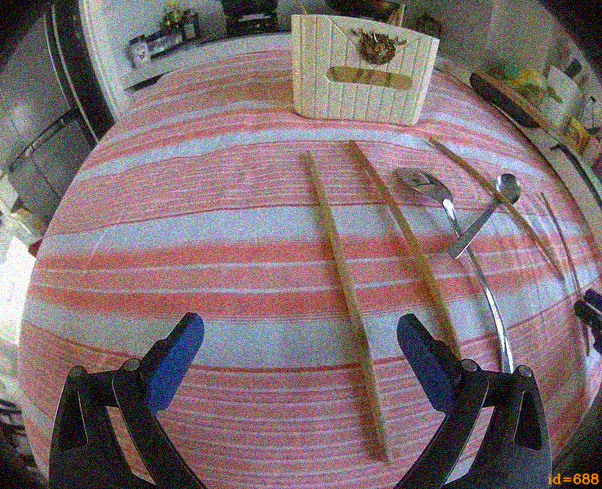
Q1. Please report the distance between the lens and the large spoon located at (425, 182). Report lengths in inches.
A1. 6.6 inches

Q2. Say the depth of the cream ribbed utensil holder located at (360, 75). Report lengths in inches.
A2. 7.2 inches

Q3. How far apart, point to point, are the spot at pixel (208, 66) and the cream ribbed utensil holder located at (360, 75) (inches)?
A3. 17.7 inches

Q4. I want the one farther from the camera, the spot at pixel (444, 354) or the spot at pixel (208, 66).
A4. the spot at pixel (208, 66)

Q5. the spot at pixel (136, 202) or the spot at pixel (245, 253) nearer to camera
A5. the spot at pixel (245, 253)

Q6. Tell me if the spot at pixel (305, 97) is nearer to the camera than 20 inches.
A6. yep

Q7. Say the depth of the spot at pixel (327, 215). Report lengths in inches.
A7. 6.2 inches

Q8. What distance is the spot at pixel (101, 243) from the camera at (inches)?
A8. 5.9 inches

